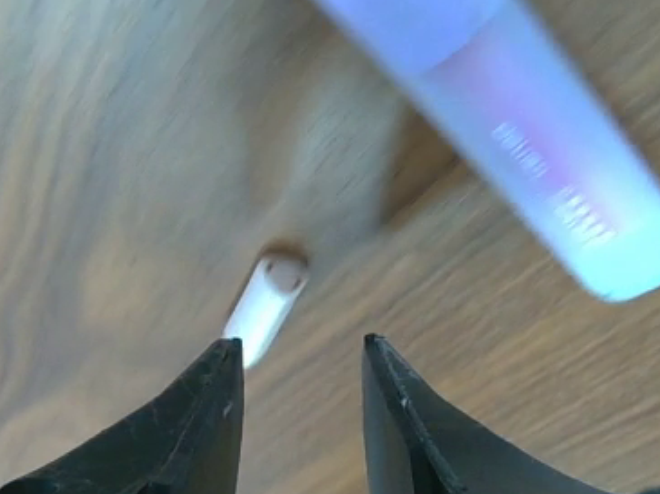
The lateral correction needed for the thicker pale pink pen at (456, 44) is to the right.
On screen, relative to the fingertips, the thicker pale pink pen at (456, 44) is higher.
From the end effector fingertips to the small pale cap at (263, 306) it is 3 centimeters.
